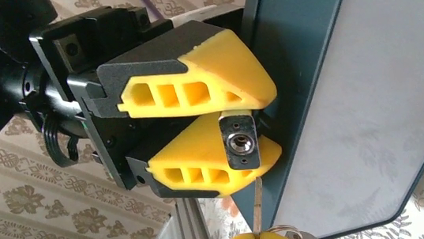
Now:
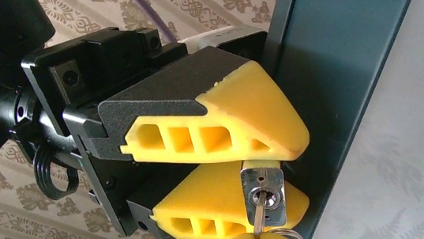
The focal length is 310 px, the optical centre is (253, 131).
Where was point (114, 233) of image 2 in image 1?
[103, 233]
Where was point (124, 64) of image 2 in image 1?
moved
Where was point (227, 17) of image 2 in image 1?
hidden
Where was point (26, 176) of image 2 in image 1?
[13, 180]
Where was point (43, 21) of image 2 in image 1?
moved
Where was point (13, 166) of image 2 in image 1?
out of view
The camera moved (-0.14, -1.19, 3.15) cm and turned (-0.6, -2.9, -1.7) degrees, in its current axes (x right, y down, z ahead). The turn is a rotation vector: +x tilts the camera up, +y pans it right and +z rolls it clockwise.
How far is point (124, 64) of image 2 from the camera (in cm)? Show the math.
Same point in image 1: it moved, so can't triangulate
Estimated depth: about 13.3 cm
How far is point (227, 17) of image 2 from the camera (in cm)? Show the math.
Same point in image 1: hidden, so can't triangulate
Estimated depth: about 62.9 cm
